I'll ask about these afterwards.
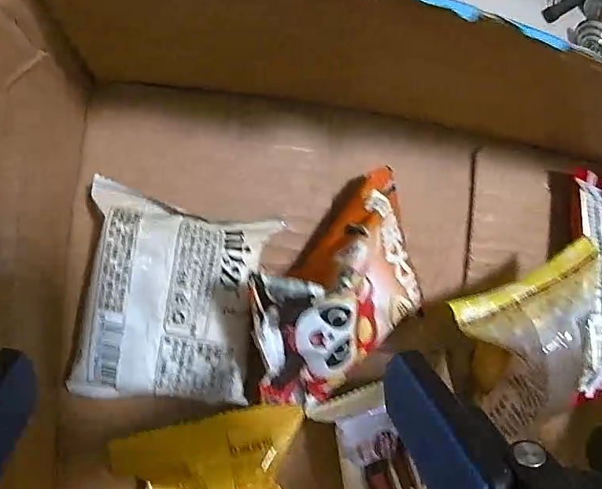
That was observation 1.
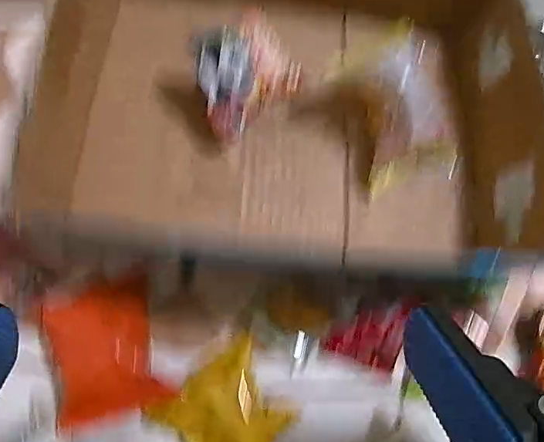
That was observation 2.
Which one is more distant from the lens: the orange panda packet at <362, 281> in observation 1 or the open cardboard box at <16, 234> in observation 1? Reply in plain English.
The orange panda packet is the more distant one.
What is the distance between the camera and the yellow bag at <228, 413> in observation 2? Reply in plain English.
30 centimeters, roughly.
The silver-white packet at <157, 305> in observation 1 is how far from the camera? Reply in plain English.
Somewhere near 19 centimeters.
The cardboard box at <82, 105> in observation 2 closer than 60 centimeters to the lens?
yep
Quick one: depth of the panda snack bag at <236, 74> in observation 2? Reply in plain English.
Somewhere near 31 centimeters.
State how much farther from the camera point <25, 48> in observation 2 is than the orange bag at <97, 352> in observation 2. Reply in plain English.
Just about 5 centimeters.
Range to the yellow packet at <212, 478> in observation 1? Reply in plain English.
The camera is 17 centimeters from the yellow packet at <212, 478> in observation 1.
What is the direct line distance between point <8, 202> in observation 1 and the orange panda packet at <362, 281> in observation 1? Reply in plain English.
13 centimeters or so.
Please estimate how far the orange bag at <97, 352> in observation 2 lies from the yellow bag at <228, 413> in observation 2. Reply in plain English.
About 9 centimeters, straight-line.
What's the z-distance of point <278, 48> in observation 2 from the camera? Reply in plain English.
That's 37 centimeters.
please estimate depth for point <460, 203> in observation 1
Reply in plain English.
Depth: 24 centimeters.
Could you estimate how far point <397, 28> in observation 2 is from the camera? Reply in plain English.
39 centimeters from the camera.
